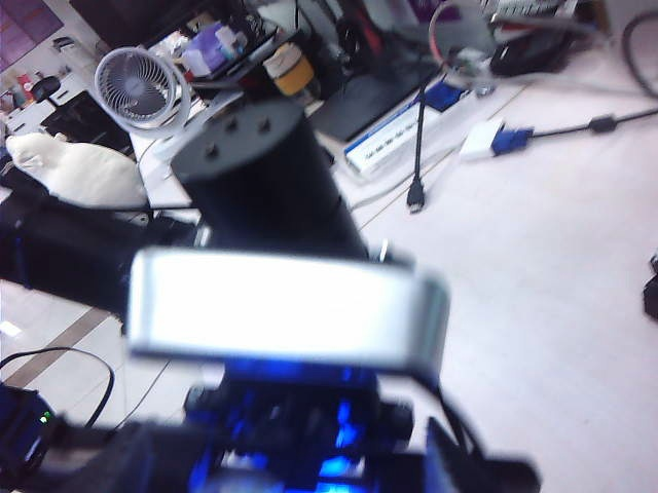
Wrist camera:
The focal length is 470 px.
Operator: depth from camera for the surface at (262, 468)
(in meters) Return JSON.
Robot: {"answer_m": 0.154}
Operator: depth from camera for the surface at (362, 201)
(in meters) Return JSON.
Robot: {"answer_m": 0.632}
Operator: depth from camera for the surface at (589, 348)
(in meters) Return JSON.
Robot: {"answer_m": 0.331}
Operator: depth from camera for the surface at (416, 234)
(in meters) Return JSON.
Robot: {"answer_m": 0.523}
Operator: depth from camera for the surface at (263, 252)
(in meters) Return JSON.
Robot: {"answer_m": 0.098}
